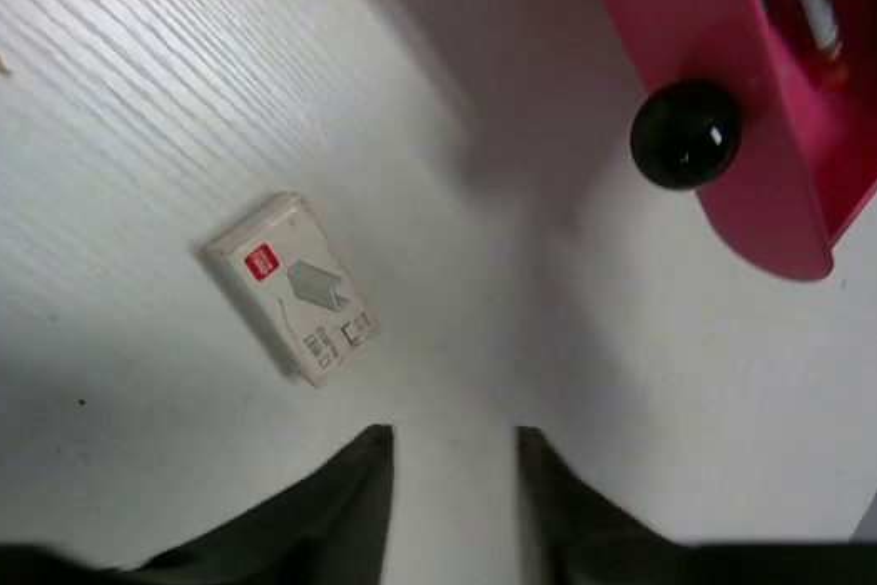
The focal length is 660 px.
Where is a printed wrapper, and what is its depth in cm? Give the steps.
Pixel: (296, 286)
Edges: (249, 217), (352, 354)
Apparent span = √((352 − 249)² + (354 − 217)²) = 171 px
Real span ≈ 5.4 cm
Depth = focal length × real span / apparent span = 660 × 5.4 / 171 = 20.8 cm
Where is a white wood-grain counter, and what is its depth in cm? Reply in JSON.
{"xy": [89, 109], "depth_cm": 16.4}
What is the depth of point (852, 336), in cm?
55.1
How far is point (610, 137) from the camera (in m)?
0.29
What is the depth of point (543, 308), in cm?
29.5
